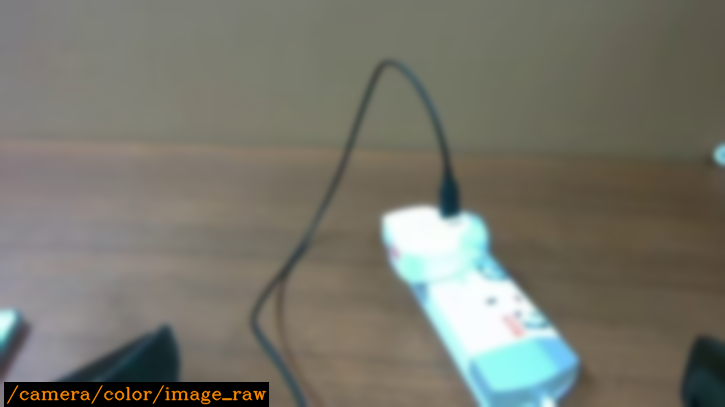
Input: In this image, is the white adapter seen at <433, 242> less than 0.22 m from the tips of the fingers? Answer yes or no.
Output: no
